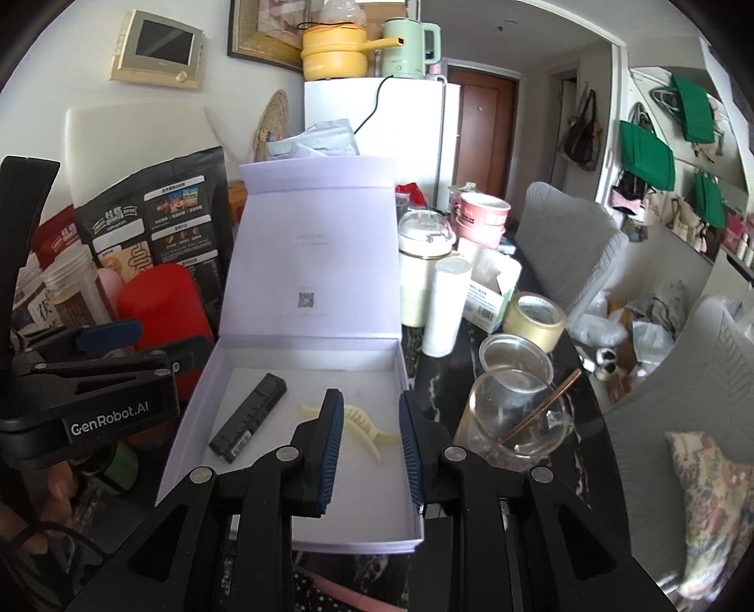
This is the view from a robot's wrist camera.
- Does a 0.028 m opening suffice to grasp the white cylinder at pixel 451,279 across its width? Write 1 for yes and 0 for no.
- 0
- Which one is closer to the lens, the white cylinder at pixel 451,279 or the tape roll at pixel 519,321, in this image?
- Closer: the white cylinder
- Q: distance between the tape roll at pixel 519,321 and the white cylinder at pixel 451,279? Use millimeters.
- About 162 mm.
